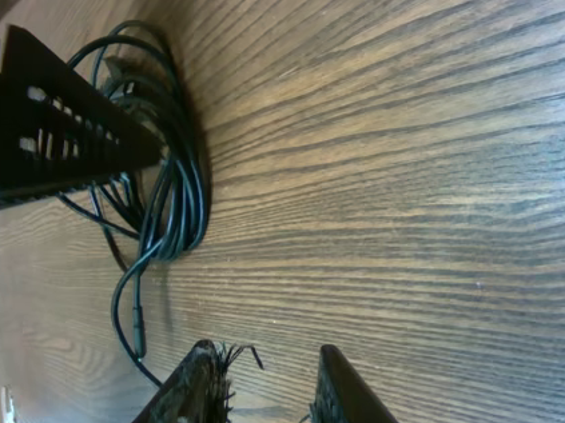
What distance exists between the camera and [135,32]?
297mm

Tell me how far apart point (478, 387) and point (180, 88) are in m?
0.22

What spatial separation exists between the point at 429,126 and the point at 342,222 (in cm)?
5.4

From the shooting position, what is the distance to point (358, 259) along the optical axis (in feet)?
0.59

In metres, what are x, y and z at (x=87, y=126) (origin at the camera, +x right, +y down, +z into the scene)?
(-0.086, -0.038, 0.188)

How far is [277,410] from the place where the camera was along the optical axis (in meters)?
0.23

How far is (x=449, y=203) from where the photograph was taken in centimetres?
14.9

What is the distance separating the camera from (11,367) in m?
0.79

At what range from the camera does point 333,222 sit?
188mm

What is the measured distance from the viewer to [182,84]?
26.1cm

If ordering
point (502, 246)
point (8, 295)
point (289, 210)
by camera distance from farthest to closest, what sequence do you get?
point (8, 295), point (289, 210), point (502, 246)

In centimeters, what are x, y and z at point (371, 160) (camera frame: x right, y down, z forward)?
(3.5, -2.0, 17.0)

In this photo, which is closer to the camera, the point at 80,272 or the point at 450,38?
the point at 450,38

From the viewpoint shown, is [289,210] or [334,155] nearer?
[334,155]

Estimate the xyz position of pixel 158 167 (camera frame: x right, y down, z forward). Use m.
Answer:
(-0.083, -0.030, 0.290)

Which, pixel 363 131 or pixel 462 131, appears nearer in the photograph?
pixel 462 131

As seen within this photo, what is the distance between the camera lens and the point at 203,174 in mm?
256

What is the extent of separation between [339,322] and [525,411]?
0.08 m

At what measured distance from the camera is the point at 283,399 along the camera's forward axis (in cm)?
22.6

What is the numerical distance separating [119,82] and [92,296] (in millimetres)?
226

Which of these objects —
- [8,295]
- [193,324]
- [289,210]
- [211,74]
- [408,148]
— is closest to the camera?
[408,148]

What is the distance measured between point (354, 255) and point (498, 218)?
0.06 m

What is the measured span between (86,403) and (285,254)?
39.3 cm
